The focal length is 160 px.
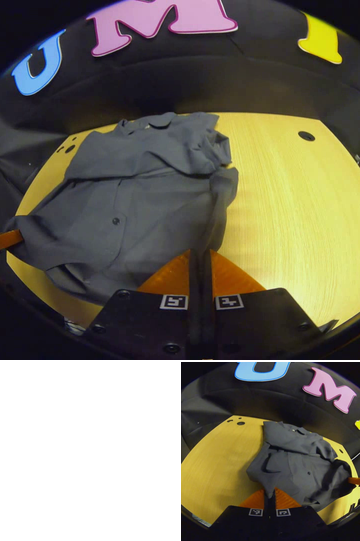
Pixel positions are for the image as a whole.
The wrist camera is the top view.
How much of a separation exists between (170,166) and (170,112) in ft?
0.900

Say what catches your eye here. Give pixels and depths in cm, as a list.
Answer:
- pale wood-grain tabletop (308,210): 20.4 cm

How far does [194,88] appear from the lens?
0.379 metres

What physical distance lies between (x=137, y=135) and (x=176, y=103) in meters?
0.162

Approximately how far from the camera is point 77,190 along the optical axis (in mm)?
320

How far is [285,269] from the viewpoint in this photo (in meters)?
0.154

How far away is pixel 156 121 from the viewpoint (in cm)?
46.0

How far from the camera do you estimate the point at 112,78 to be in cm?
33.8

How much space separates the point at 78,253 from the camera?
0.707 feet

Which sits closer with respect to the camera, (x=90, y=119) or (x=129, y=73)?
(x=129, y=73)

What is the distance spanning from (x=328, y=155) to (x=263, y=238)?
313mm

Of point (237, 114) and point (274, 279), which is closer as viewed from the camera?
point (274, 279)

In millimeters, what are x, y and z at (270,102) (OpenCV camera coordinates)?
(263, -269, 373)

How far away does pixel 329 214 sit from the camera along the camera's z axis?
183mm

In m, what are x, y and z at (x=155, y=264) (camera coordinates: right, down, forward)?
(-0.038, 0.133, 0.196)

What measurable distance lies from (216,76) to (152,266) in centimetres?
47.9

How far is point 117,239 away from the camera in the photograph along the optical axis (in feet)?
0.774
